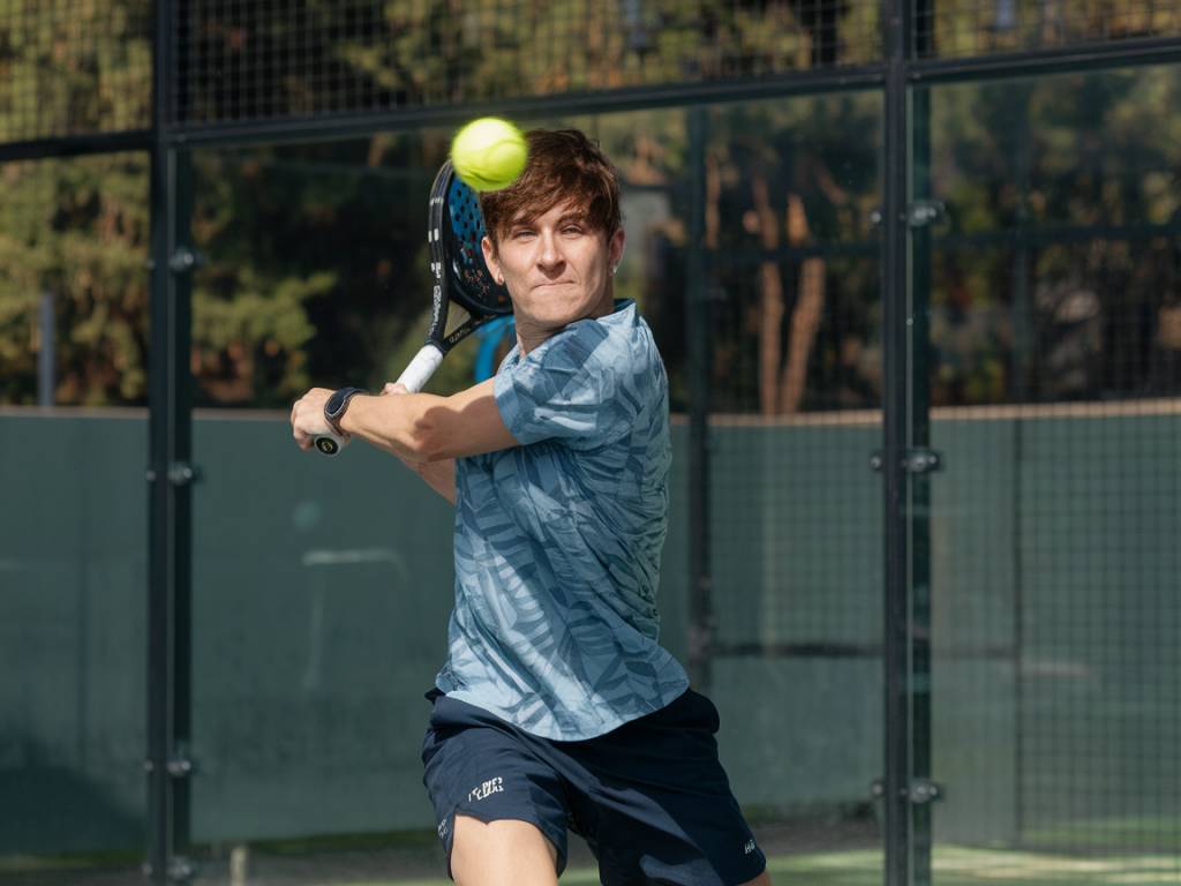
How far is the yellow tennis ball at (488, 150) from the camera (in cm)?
585.2
